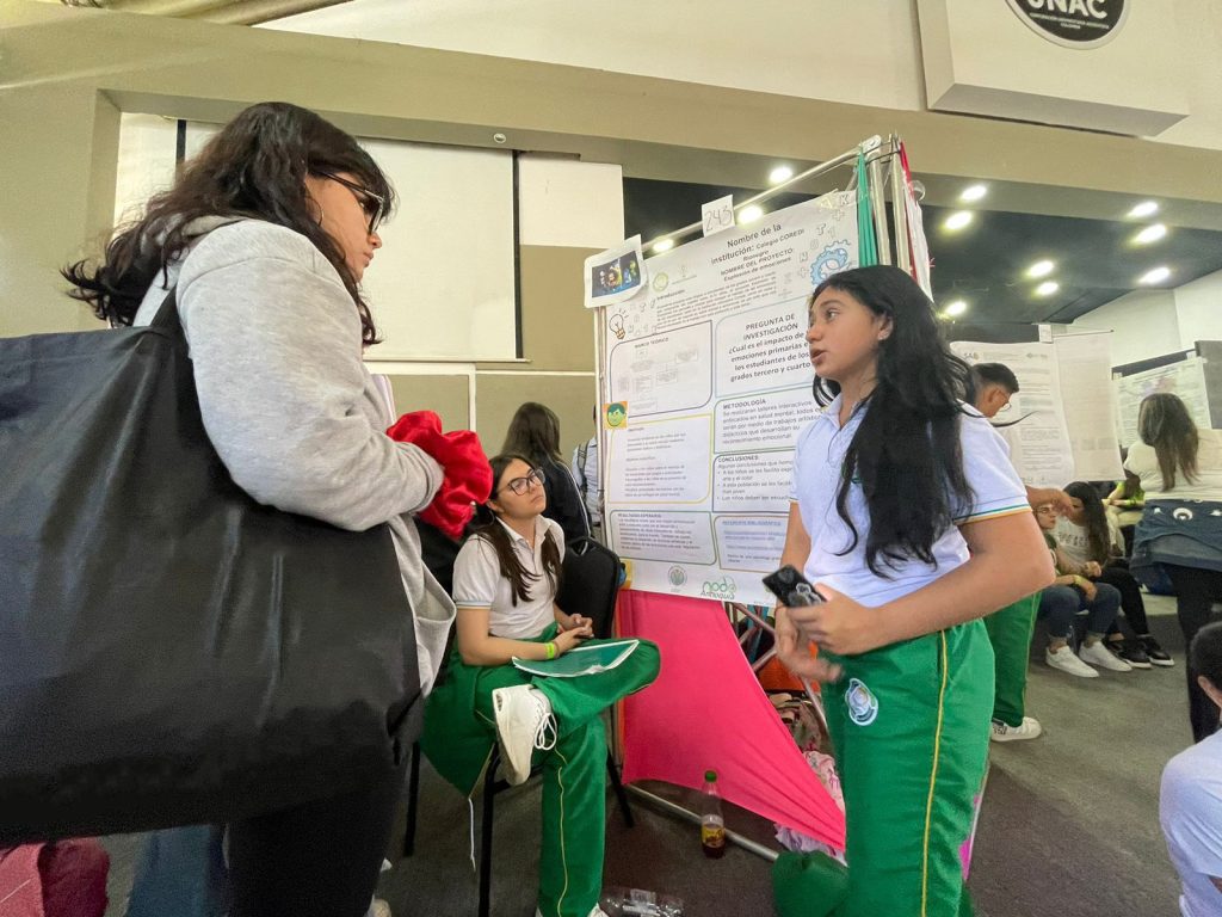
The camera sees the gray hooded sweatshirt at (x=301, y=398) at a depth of 817 mm.
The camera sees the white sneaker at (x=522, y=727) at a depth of 1578 mm.
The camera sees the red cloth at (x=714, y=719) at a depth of 2073 mm.
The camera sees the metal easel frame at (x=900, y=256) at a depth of 1568 mm.
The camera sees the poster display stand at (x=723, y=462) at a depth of 1897 mm.
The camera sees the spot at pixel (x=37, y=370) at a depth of 767 mm.
